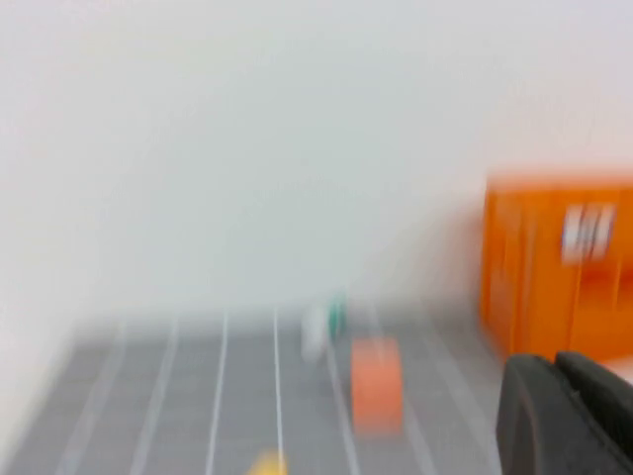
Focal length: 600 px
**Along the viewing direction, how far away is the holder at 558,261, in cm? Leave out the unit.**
43.5

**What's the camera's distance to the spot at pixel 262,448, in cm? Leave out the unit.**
40.3

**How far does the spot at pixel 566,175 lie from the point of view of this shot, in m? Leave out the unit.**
0.570

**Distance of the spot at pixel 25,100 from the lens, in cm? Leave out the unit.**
50.8

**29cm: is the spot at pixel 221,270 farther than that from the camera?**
Yes

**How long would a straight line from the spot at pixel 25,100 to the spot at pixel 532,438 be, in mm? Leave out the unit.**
526

